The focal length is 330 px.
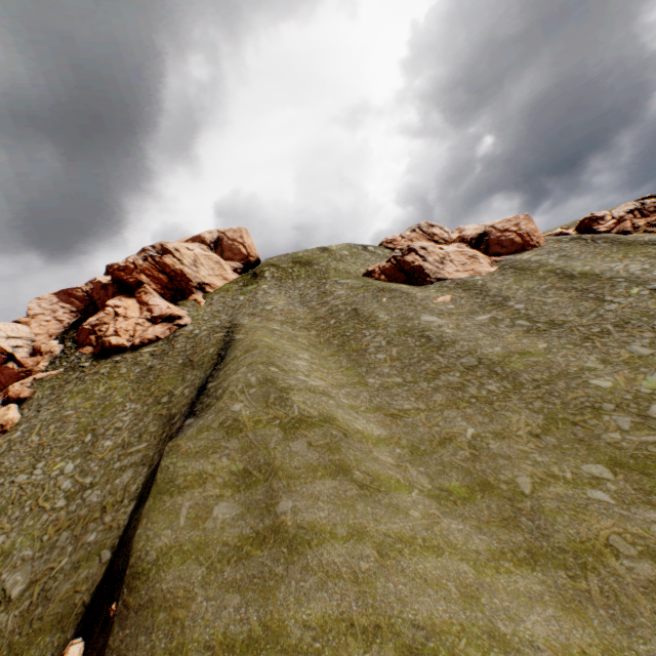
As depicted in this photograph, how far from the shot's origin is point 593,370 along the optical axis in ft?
69.8

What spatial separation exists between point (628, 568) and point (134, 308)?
5506 cm

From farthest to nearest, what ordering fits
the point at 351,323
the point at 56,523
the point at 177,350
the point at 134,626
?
1. the point at 177,350
2. the point at 351,323
3. the point at 56,523
4. the point at 134,626

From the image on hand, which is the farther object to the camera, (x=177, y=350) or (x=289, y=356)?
(x=177, y=350)

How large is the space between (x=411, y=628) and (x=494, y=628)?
8.57 feet

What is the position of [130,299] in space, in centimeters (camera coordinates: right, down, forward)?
(-2995, -428, 4978)

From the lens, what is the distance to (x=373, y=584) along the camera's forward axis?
1080 centimetres

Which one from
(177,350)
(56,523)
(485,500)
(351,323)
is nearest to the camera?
(485,500)

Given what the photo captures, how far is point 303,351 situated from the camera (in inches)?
1198

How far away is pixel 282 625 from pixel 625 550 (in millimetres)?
12669

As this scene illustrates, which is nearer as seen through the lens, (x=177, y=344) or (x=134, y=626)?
(x=134, y=626)

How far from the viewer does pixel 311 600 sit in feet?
34.2

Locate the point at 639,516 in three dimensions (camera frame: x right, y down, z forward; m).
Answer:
(12.63, 7.64, 13.32)

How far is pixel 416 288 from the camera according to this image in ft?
143

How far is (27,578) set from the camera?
19.4 metres

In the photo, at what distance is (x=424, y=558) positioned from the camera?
11992mm

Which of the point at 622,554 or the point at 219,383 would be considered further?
the point at 219,383

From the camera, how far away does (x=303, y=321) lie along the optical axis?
39562 millimetres

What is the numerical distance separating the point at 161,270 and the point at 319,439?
46.0 m

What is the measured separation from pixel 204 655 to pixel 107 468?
21266mm

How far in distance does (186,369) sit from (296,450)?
2335 cm

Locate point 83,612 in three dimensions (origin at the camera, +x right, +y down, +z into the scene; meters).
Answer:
(-11.27, 13.12, 15.12)

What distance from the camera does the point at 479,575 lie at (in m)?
11.6
